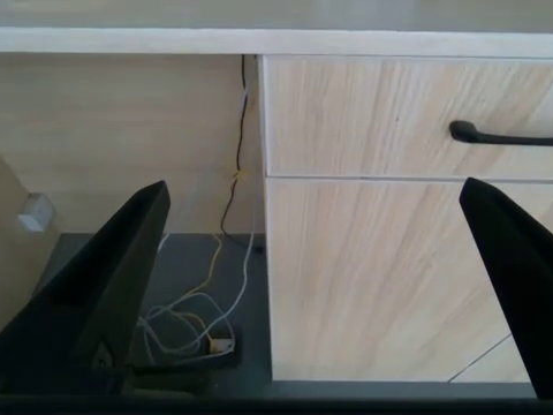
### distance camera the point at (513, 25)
The range from the camera to the point at (513, 25) is 278 millimeters.

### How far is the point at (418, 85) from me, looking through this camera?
From the lens, the point at (418, 85) is about 300 millimeters away.

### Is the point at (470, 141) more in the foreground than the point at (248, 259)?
Yes.

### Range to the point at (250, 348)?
The point at (250, 348) lies at roughly 1083 millimeters from the camera.

